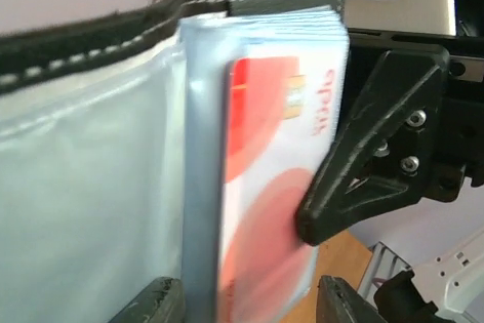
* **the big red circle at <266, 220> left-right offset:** Right by 0.4 centimeters
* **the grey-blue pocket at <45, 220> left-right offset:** Left by 3.2 centimeters
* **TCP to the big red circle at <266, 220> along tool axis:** 1.9 centimeters
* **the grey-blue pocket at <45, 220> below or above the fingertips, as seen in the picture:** Above
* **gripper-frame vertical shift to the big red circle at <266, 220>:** Up by 0.9 centimeters
